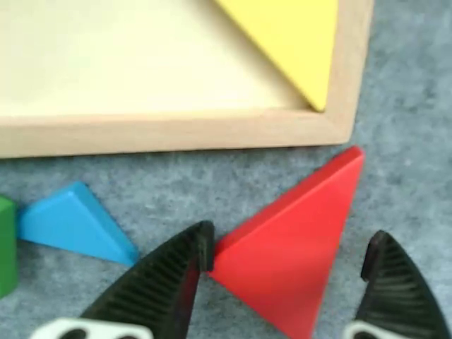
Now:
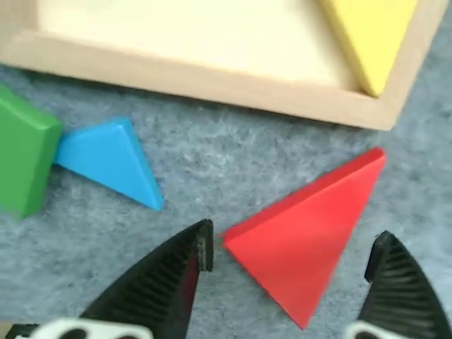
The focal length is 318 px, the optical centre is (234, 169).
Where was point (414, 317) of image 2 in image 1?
on the gripper
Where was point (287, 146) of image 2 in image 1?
[247, 176]
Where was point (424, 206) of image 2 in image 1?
[416, 207]
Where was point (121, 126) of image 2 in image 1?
[71, 192]
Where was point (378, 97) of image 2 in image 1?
[323, 111]
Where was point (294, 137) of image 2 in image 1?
[252, 165]
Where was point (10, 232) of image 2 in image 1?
[5, 306]
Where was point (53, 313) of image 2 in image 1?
out of view
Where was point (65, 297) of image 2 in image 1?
out of view
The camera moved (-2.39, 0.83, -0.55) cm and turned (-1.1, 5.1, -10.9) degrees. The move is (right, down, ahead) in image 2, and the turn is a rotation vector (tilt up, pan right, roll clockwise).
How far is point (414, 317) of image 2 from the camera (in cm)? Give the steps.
Match in image 1: it moves with the camera, so can't triangulate
Estimated depth ≈ 7.6 cm
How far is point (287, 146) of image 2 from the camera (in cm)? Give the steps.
Match in image 1: (247, 176)
Lens distortion: small
Corrected for the turn = (247, 176) rotated by (1.1, -5.1, 10.9) degrees = (218, 170)
Disparity in x = 218 − 287 = -69 px
Pixels from centre = 218 − 234 = -16 px
Depth = (focal length × move right − pixels from centre × move ahead) / disparity = (318 × (-2.39) − (-16) × (-0.55)) / (-69) = (-760.02 − 8.8) / (-69) = -768.82 / (-69) = 11.1 cm
